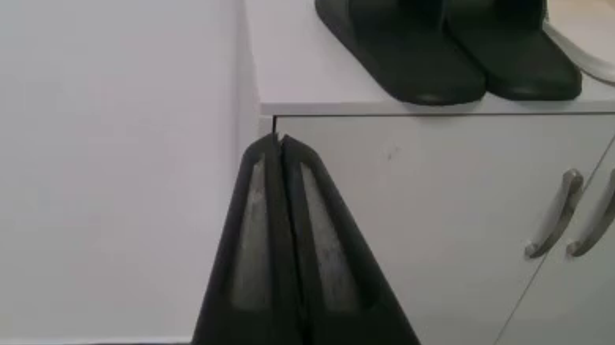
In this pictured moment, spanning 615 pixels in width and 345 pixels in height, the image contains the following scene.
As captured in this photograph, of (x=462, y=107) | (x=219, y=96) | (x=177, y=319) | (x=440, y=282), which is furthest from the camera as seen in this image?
(x=177, y=319)

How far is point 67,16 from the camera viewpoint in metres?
0.481

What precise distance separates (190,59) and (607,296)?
0.441 meters

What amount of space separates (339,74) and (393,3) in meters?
0.101

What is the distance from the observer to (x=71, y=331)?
76.0 centimetres

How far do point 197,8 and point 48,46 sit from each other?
0.519ft

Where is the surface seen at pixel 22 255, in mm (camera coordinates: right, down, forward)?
(-385, 113, 652)

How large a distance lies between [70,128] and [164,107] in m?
0.111

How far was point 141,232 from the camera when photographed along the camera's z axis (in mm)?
656

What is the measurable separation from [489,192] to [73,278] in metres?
0.574

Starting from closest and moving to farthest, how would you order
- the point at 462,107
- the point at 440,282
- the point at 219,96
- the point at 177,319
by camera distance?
1. the point at 462,107
2. the point at 440,282
3. the point at 219,96
4. the point at 177,319

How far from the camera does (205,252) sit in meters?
0.690

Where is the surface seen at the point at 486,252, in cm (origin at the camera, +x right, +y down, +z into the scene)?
(13.2, 6.0, 40.6)

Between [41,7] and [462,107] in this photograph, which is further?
[41,7]

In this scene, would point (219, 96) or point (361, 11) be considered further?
point (219, 96)

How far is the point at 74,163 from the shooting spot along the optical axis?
578 millimetres

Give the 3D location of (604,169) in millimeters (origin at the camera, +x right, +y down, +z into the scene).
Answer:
(196, -2, 372)

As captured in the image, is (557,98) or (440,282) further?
(440,282)

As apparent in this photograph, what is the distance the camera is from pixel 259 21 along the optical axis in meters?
0.379

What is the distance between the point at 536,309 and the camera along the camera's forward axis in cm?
46.7

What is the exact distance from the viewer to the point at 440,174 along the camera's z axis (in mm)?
345

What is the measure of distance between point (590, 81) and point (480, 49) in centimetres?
7.7

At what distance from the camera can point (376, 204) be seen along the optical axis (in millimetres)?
351
